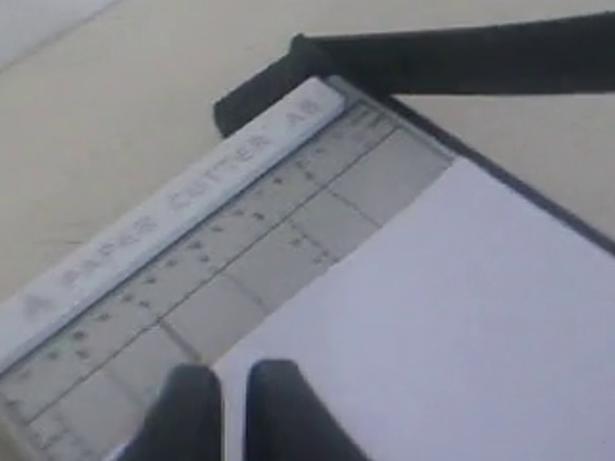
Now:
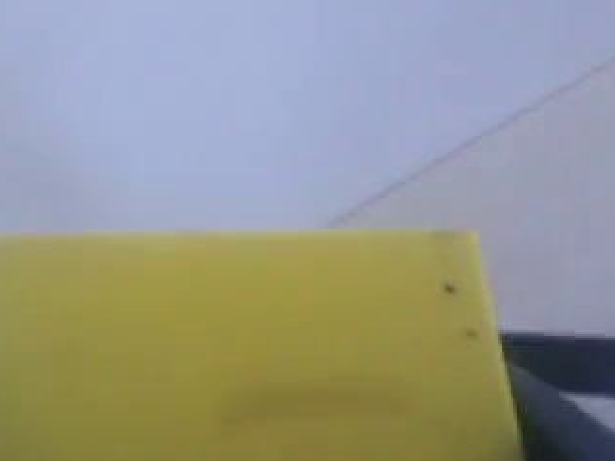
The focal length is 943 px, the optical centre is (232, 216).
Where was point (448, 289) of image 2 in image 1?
moved
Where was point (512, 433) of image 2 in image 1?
moved
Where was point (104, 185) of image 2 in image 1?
out of view
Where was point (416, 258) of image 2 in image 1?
moved
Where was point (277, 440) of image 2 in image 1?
moved
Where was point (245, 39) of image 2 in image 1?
out of view
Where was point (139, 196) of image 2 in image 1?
out of view
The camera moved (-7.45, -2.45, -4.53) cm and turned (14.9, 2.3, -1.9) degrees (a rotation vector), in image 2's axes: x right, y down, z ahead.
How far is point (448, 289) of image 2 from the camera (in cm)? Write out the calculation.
Same point in image 1: it moved, so can't triangulate
Depth ≈ 11.4 cm
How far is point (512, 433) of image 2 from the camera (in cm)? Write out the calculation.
Same point in image 1: it moved, so can't triangulate
Depth ≈ 10.5 cm
